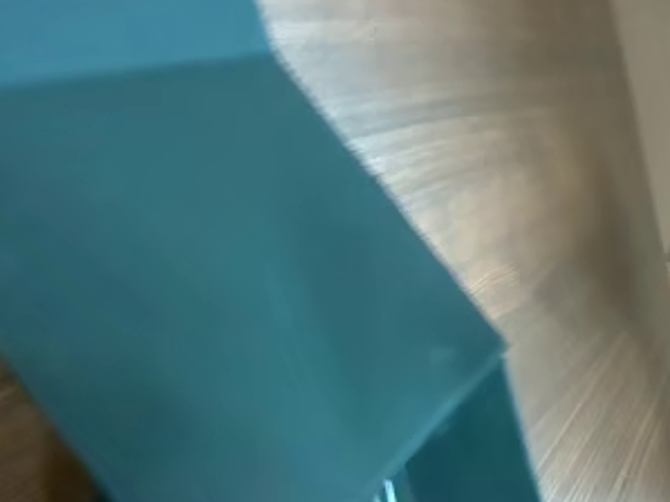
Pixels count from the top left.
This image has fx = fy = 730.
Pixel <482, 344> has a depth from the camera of 319mm.
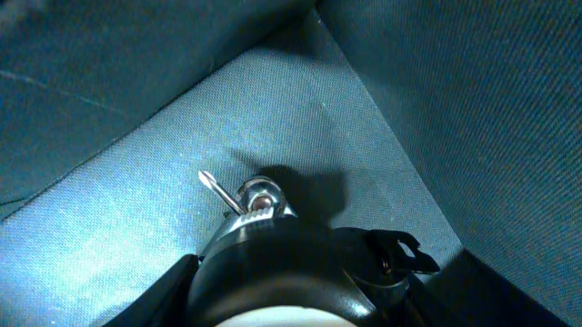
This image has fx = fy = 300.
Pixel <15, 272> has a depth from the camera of 95mm.
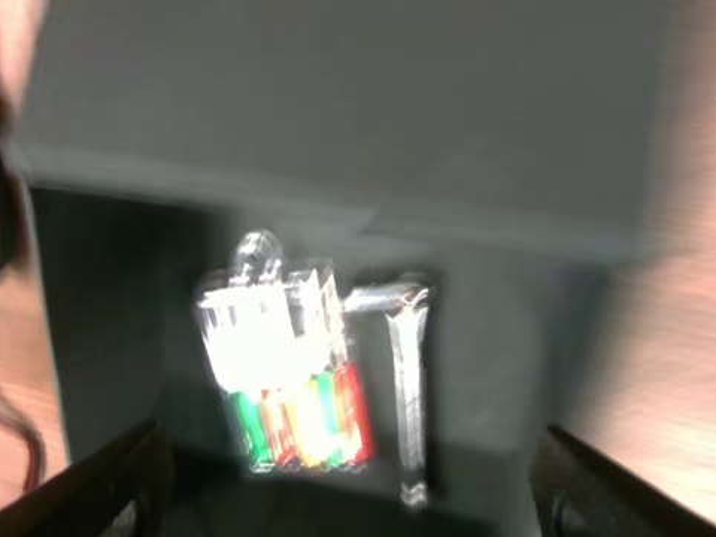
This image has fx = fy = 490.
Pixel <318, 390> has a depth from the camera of 256mm.
